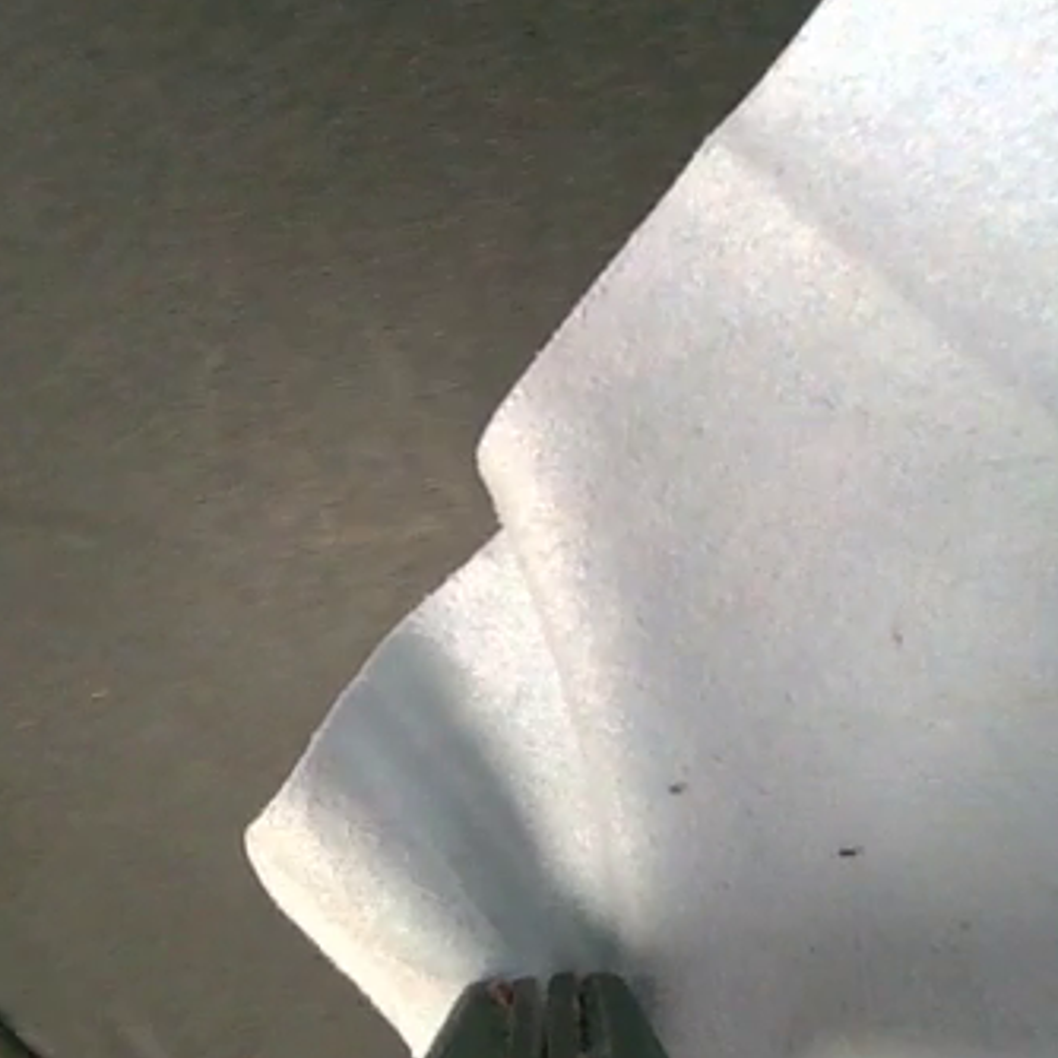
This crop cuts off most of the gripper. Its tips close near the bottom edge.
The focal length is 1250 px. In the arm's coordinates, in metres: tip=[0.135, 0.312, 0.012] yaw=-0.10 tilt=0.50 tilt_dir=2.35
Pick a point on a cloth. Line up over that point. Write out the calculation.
Cloth: pixel (977, 669)
Spot straight below the gripper: (566, 1017)
Error right in the image ≈ 0.030 m
Error up in the image ≈ 0.030 m
Image right, in the arm's axes = (cos(yaw), sin(yaw)) = (cos(-0.10), sin(-0.10)) = (0.995, -0.100)
Image up, in the arm's axes = (-sin(yaw), cos(yaw)) = (0.100, 0.995)
Move = error right * image right + error up * image up = 0.030 * (0.995, -0.100) + 0.030 * (0.100, 0.995) = (0.033, 0.027) m
Goal = tip + move = (0.135, 0.312) + (0.033, 0.027) = (0.168, 0.339) m
Distance to move = sqrt(0.033^2 + 0.027^2) = 0.043 m
Lined up before the move (within 0.02 m)? 0.043 >= 0.02, so no
